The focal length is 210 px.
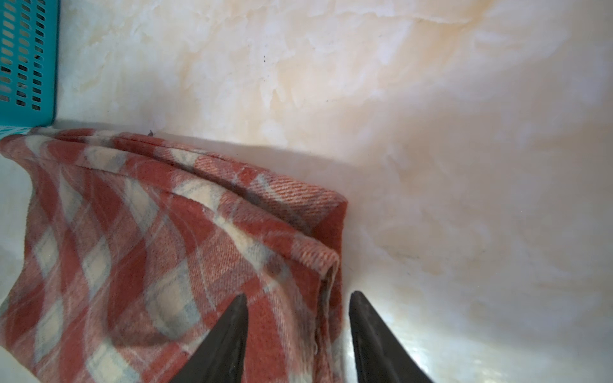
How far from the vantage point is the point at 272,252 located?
10.6cm

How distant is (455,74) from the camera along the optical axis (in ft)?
0.361

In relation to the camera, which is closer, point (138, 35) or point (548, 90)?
point (548, 90)

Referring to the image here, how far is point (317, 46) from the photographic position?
143mm

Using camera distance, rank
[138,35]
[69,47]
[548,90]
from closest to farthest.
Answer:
[548,90], [138,35], [69,47]

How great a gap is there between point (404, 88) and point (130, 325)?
250mm

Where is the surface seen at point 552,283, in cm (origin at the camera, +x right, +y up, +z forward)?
(10.9, -4.1, 9.2)

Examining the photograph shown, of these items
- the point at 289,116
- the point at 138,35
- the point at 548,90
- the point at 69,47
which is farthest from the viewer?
the point at 69,47

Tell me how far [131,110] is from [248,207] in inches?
7.73

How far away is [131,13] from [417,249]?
34.3cm

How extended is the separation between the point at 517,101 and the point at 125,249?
0.291 metres

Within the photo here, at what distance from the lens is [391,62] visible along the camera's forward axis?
0.403 feet

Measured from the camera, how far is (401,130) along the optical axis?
119 millimetres

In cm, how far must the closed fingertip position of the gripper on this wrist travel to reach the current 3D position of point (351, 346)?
5.8

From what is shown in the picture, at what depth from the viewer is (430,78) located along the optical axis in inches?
4.50

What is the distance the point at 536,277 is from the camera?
94 mm

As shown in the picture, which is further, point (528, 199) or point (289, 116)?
point (289, 116)

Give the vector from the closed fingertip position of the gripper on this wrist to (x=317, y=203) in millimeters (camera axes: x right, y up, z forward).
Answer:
(12, 40, 23)

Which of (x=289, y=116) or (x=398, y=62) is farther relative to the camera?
(x=289, y=116)

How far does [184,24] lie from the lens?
198mm

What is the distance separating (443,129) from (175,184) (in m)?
0.170

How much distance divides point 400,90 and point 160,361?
0.234 metres

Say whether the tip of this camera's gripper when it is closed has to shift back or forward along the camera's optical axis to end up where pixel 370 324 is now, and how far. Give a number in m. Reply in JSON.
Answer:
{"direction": "back", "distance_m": 0.022}

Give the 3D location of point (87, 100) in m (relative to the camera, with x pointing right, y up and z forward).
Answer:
(-0.260, 0.095, 0.265)

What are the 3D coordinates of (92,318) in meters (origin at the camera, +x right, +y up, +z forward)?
(-0.186, -0.116, 0.194)

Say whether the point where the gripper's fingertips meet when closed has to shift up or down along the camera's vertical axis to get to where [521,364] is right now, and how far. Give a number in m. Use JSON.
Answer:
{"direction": "down", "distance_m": 0.025}

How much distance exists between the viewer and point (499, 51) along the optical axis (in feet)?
0.338
